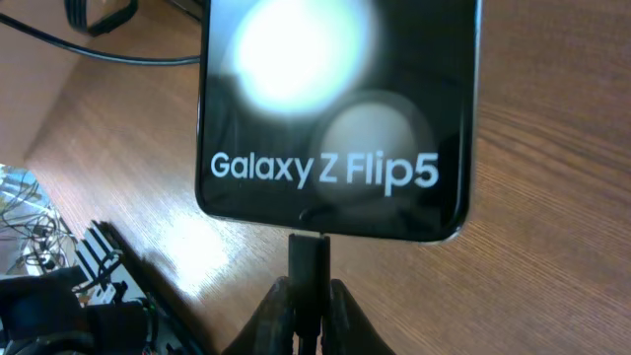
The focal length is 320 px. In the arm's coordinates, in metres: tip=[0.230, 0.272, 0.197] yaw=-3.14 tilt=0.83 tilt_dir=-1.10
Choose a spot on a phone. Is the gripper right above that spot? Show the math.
Phone: at (338, 83)
Spot straight below the gripper: (312, 294)
Offset right in the image: about 0.022 m
Offset up in the image: about 0.047 m
Image right, in the arm's axes = (cos(yaw), sin(yaw)) = (cos(-3.14), sin(-3.14)) = (-1.000, -0.002)
Image up, in the arm's axes = (-sin(yaw), cos(yaw)) = (0.002, -1.000)
Move = offset right * image right + offset up * image up = 0.022 * (-1.000, -0.002) + 0.047 * (0.002, -1.000) = (-0.022, -0.047) m
New position = tip + move = (0.230, 0.272) + (-0.022, -0.047) = (0.208, 0.225) m
Length of the move = sqrt((-0.022)^2 + (-0.047)^2) = 0.052 m
Lined up (within 0.02 m)? 0.052 >= 0.02, so no
